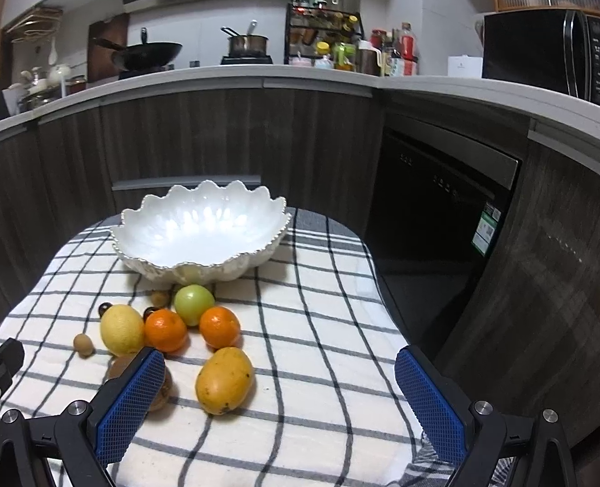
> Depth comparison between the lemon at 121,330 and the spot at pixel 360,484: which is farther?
the lemon at 121,330
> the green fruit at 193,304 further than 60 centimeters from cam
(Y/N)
N
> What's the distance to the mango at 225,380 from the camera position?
about 21.2 centimeters
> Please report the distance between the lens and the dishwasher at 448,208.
about 52.7 centimeters
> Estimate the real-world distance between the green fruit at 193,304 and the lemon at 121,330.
about 8.7 centimeters
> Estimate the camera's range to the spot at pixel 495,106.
about 33.7 centimeters
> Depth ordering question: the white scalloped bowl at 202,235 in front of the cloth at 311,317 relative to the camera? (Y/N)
N
